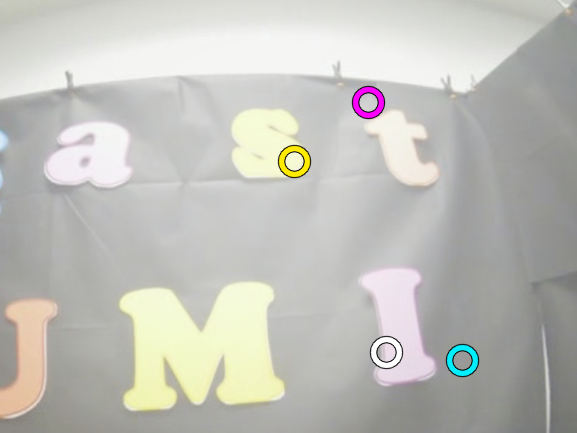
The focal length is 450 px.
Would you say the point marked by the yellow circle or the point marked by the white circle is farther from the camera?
the point marked by the yellow circle
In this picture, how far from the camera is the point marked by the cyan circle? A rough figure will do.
approx. 108cm
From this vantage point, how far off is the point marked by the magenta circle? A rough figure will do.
approx. 149cm
